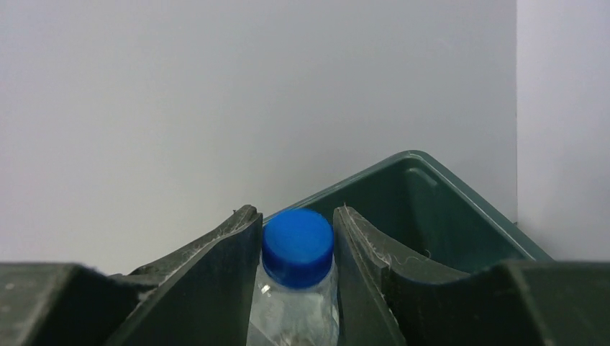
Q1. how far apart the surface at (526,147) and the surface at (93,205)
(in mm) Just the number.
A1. 581

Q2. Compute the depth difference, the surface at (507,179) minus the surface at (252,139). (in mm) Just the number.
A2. 137

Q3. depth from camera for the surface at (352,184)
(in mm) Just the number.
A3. 315

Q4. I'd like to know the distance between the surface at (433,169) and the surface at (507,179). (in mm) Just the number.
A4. 302

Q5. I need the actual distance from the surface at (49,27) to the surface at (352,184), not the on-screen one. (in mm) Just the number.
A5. 306

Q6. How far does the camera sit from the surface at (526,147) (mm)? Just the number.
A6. 448

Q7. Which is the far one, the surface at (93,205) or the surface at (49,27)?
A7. surface at (93,205)

